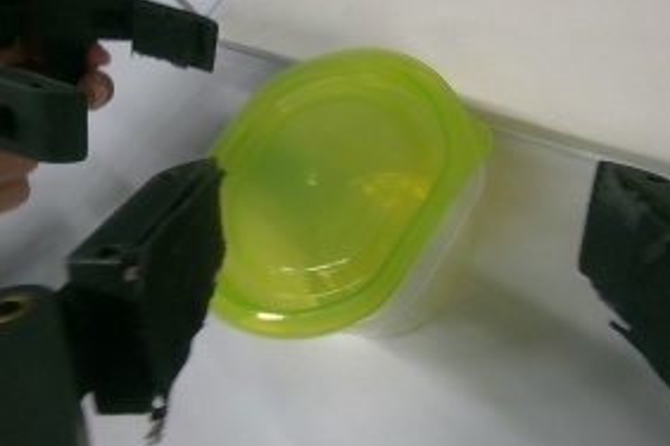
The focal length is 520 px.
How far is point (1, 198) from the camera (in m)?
0.22
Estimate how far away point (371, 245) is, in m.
0.14
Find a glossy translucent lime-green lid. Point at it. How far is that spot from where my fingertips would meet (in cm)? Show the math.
Where the fingertips would meet: pixel (391, 198), depth ≈ 11.2 cm
Glossy translucent lime-green lid: pixel (352, 145), depth ≈ 17.2 cm
Forward = object depth − fingertip depth = 17.2 − 11.2 = 6.0 cm
Right of the fingertips ≈ -0.8 cm
Down from the fingertips ≈ -1.4 cm
Total distance = √(forward² + right² + down²) = √(6.0² + (-0.8)² + (-1.4)²) = 6.2 cm
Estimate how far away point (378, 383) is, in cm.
18.5
